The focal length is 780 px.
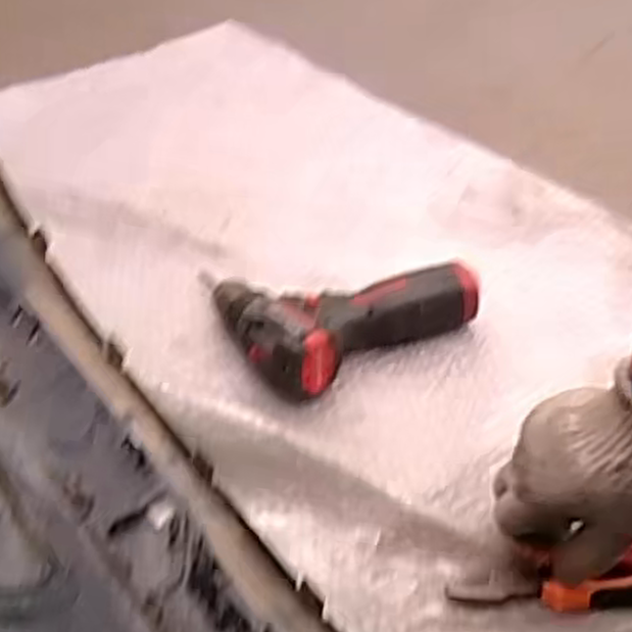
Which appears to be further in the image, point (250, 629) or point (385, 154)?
point (385, 154)

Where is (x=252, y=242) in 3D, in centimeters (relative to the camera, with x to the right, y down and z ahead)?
(-6.6, -7.6, 80.1)

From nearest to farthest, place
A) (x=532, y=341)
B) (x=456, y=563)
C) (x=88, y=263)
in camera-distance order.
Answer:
1. (x=456, y=563)
2. (x=532, y=341)
3. (x=88, y=263)

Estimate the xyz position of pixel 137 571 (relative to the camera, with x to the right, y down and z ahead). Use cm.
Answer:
(-11.6, 16.5, 49.8)

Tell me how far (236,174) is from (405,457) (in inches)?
17.17

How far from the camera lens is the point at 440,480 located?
0.580m

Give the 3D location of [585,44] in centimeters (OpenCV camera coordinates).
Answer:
(38.6, -39.3, 117.3)

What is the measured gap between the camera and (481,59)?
3.979 ft

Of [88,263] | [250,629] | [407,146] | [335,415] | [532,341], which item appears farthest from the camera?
[407,146]

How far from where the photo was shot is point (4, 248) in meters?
0.596

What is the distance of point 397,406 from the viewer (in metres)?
0.631

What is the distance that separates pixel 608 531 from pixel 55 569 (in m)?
0.333

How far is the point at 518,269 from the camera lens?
76.5cm

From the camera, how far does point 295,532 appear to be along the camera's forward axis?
0.547m

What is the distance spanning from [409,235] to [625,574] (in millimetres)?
392

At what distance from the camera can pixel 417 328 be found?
68.1cm

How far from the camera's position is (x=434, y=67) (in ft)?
4.094

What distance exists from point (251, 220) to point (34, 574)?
0.467 meters

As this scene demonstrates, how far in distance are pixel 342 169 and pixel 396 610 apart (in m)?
0.522

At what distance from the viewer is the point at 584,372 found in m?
0.642

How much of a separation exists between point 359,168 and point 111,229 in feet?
0.942

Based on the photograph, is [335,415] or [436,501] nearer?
[436,501]
